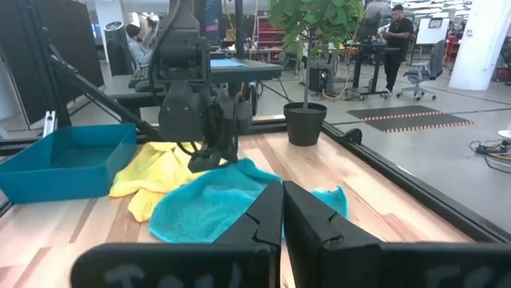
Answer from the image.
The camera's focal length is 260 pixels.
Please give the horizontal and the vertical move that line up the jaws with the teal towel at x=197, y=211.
left: 4.3in, down: 7.8in
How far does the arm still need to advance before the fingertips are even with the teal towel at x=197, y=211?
~10.7in
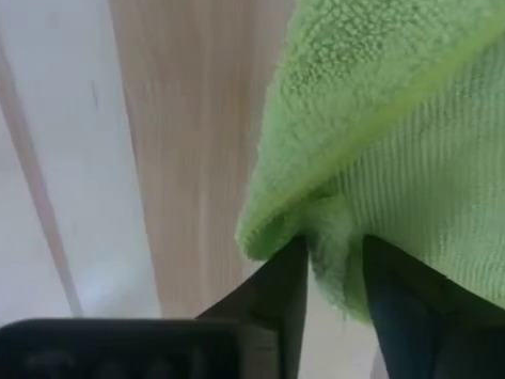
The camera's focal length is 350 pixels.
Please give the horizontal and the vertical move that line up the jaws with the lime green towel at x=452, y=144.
right: 1.1in, up: 1.4in
